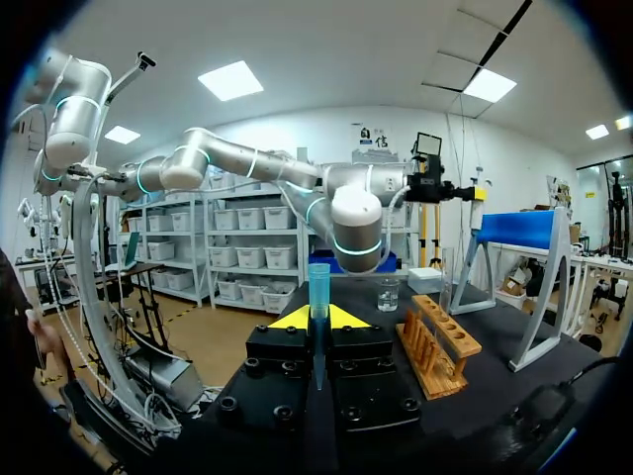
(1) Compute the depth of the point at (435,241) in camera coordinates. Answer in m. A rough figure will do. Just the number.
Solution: 1.9
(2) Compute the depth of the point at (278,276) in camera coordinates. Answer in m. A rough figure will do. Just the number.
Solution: 2.4
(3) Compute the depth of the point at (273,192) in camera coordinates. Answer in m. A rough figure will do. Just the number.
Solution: 2.1
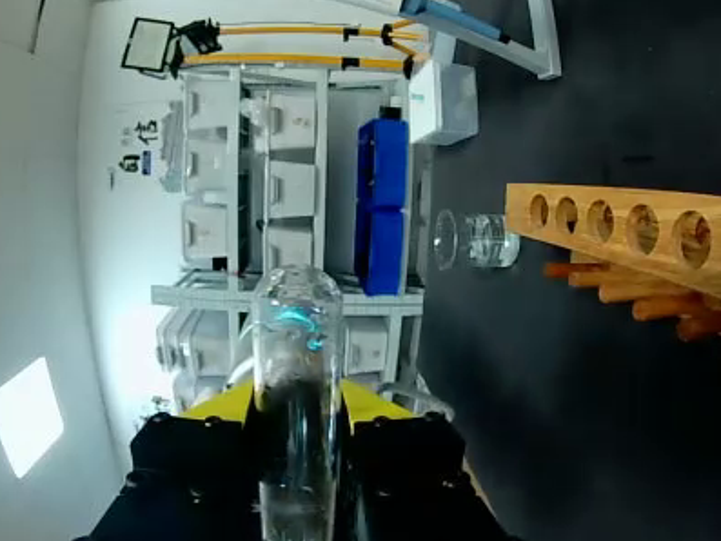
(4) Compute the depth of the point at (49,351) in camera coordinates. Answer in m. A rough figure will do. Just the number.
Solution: 1.9
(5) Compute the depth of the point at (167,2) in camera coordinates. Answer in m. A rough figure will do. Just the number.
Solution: 1.9
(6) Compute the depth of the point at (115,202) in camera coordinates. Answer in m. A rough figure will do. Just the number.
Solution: 2.1
